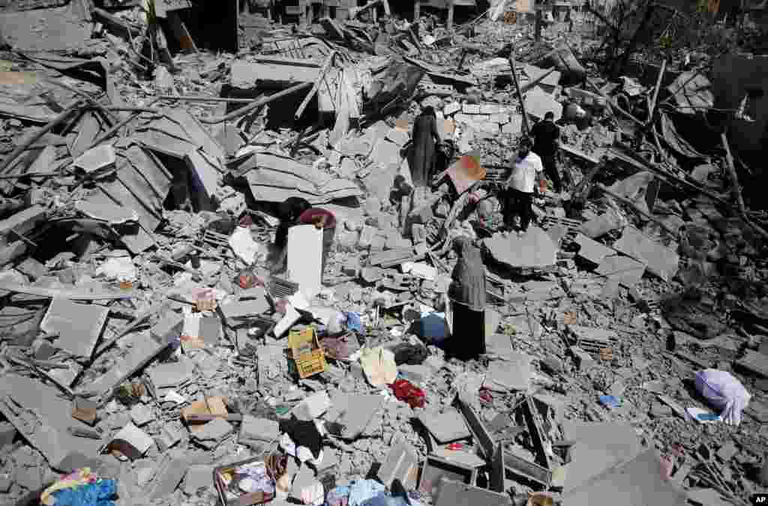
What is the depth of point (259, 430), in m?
4.859
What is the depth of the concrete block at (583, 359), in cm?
601.6
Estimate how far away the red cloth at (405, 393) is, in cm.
530.1
